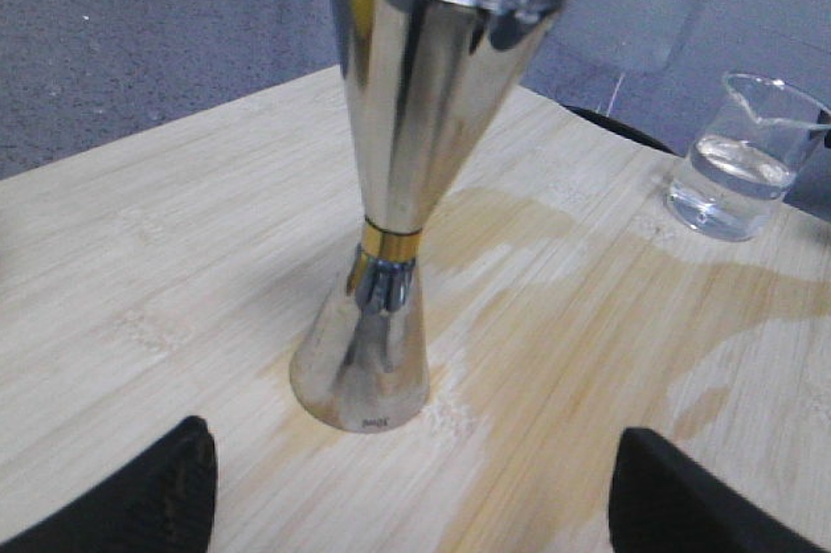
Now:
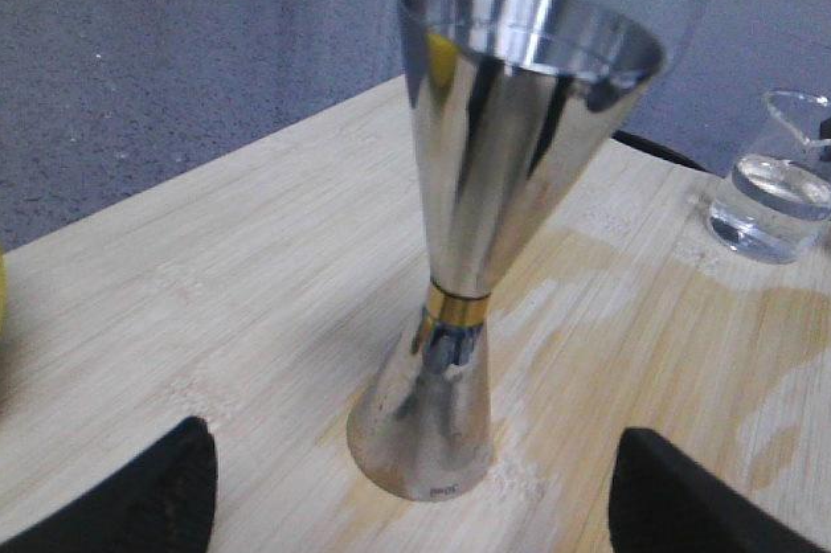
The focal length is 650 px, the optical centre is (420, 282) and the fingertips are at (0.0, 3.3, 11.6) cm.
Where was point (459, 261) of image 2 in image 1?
[389, 197]
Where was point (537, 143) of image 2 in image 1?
[454, 79]
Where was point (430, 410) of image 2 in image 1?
[364, 344]
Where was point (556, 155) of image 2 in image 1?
[471, 92]
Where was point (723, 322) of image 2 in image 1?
[669, 290]
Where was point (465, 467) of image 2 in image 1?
[399, 404]
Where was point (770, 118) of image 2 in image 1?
[729, 99]
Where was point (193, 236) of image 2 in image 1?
[159, 184]
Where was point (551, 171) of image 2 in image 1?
[466, 109]
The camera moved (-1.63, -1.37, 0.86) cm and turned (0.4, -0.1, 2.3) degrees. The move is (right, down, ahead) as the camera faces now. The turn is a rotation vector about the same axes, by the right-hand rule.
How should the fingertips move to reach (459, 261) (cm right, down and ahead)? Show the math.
In image 1: (389, 197)
Lens distortion: small
With the camera's turn undone = (389, 197) rotated by (-0.4, 0.1, -2.3) degrees = (387, 203)
Shift in x = 387 - 459 = -72 px
Pixels from centre = 387 - 420 = -33 px
Depth = (focal length · move right - pixels from centre · move ahead) / shift = (650 · (-1.63) - (-33) · 0.86) / (-72) = (-1059.5 - (-28.38)) / (-72) = -1031.12 / (-72) = 14.3 cm
Right of the camera = (x - centre x) · depth / focal length = (459 - 420) · 14.3 / 650 = 0.9 cm
Down from the camera = (y - centre y) · depth / focal length = (261 - 282) · 14.3 / 650 = -0.5 cm
Offset = (right, down, depth) - fingertips = (0.9, -0.5, 14.3) - (0.0, 3.3, 11.6) = (0.9, -3.8, 2.7) cm
Would closing now pinch that exact spot? no
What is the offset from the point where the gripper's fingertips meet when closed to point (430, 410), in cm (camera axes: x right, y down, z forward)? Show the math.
In image 1: (364, 344)
Lens distortion: small
With the camera's turn undone = (364, 344) rotated by (-0.4, 0.1, -2.3) degrees = (368, 351)
Shift in x = 368 - 430 = -62 px
Pixels from centre = 368 - 420 = -52 px
Depth = (focal length · move right - pixels from centre · move ahead) / shift = (650 · (-1.63) - (-52) · 0.86) / (-62) = (-1059.5 - (-44.72)) / (-62) = -1014.78 / (-62) = 16.4 cm
Right of the camera = (x - centre x) · depth / focal length = (430 - 420) · 16.4 / 650 = 0.3 cm
Down from the camera = (y - centre y) · depth / focal length = (410 - 282) · 16.4 / 650 = 3.2 cm
Offset = (right, down, depth) - fingertips = (0.3, 3.2, 16.4) - (0.0, 3.3, 11.6) = (0.3, -0.1, 4.8) cm
Would closing now pinch that exact spot? no
